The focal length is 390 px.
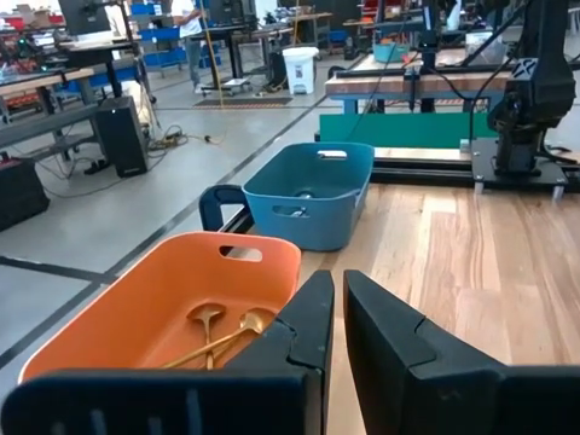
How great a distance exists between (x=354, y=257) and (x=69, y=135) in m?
3.876

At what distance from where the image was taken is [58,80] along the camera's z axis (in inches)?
123.69

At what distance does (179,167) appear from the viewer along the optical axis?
3.419 meters

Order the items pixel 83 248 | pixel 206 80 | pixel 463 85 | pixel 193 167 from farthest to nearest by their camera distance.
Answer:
pixel 206 80
pixel 193 167
pixel 83 248
pixel 463 85

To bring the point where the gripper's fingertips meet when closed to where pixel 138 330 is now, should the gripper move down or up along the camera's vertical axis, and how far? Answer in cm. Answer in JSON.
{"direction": "down", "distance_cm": 7.9}

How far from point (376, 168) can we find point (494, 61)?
1232 mm

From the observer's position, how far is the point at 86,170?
11.447ft

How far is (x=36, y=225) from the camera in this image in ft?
8.704

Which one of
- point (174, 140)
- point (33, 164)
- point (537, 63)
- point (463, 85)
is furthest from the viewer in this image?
point (174, 140)

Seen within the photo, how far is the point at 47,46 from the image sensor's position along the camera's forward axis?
3444 millimetres

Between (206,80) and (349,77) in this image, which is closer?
(349,77)

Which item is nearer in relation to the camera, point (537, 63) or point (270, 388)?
point (270, 388)

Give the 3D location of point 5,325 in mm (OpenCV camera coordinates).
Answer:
(-1266, 481, 1765)

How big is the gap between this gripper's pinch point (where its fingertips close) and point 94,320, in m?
0.264

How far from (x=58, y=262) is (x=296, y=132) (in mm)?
2468

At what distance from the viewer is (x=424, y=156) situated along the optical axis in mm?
722

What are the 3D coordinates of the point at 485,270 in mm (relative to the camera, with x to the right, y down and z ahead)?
(215, 58, 422)

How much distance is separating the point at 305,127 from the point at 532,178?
363.5 centimetres

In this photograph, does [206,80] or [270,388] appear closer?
[270,388]

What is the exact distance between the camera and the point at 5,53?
3183mm

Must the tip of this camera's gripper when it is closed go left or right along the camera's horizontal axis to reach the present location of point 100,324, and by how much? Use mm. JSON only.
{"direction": "left", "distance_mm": 162}

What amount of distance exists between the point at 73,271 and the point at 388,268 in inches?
82.61

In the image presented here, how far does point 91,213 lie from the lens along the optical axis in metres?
2.746

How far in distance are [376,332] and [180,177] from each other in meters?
3.280

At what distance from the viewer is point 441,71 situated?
1.546m

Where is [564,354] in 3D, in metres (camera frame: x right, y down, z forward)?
(0.228, 0.113, 0.312)

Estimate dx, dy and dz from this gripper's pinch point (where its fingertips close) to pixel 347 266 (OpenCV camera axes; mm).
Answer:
(53, 37, 347)
